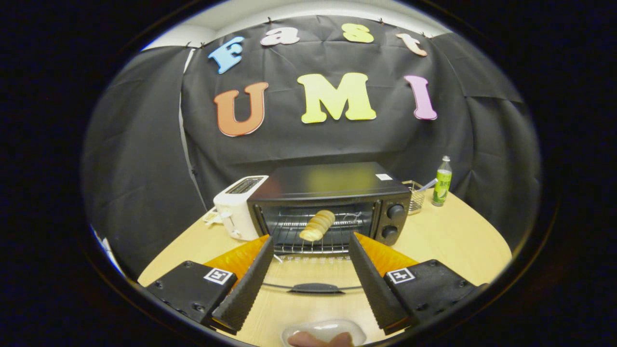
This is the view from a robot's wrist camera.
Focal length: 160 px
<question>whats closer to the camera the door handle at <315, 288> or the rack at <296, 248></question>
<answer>door handle</answer>
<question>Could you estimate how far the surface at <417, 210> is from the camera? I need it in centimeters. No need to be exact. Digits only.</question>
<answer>43</answer>
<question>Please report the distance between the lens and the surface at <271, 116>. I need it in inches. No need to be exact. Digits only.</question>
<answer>26</answer>
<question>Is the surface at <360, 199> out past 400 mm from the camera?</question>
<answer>No</answer>
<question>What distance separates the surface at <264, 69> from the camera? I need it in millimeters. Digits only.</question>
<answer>591</answer>
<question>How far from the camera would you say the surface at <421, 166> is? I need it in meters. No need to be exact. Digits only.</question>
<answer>0.68</answer>
